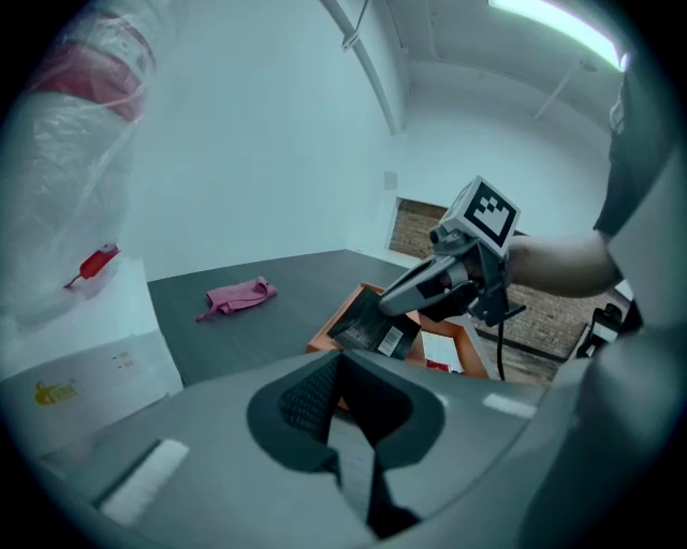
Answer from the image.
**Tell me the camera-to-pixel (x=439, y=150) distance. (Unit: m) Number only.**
1.31

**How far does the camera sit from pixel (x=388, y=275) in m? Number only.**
0.79

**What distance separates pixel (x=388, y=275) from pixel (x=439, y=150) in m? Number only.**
1.62

